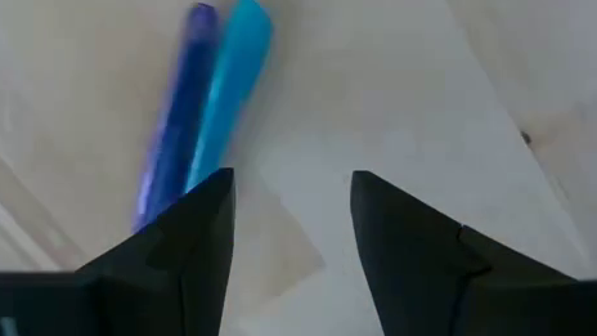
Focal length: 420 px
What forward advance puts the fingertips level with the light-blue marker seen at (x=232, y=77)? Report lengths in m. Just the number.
0.044
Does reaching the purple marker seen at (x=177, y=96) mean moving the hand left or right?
left
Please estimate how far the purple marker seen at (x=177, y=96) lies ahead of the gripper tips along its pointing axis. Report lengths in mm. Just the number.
46
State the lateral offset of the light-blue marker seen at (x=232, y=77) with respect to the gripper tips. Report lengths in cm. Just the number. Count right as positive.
-2.1
